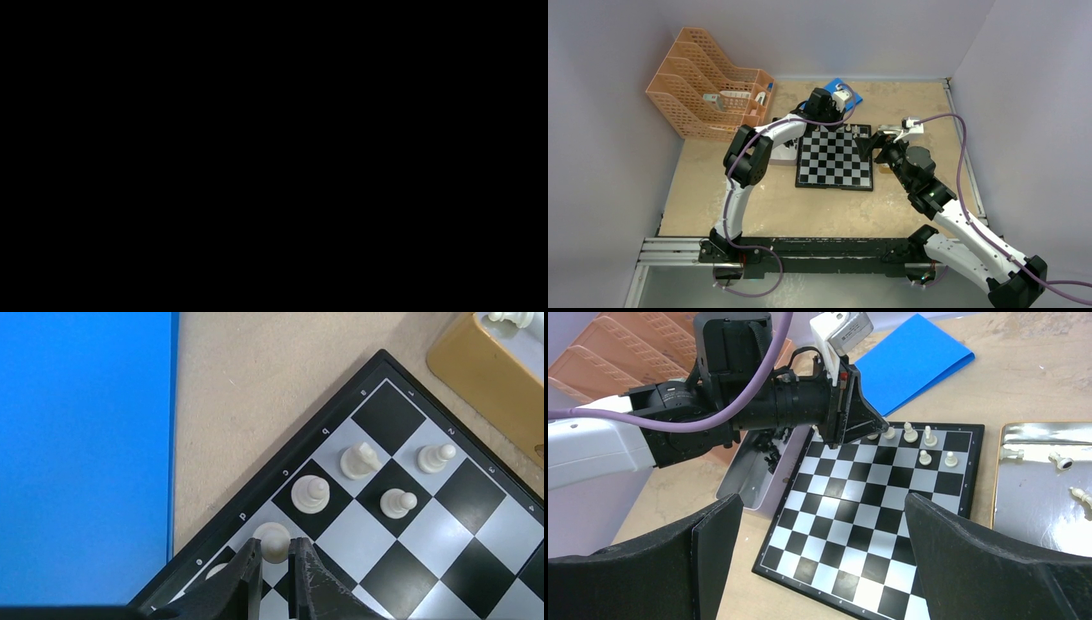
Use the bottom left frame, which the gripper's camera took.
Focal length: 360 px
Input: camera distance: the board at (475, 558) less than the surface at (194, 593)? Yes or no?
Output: No
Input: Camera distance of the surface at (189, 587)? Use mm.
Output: 179 mm
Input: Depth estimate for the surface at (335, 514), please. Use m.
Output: 0.187 m
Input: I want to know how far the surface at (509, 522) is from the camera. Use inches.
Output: 7.4 in
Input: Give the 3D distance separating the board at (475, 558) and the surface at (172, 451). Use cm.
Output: 17.7 cm
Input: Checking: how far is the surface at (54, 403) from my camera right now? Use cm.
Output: 20.3 cm
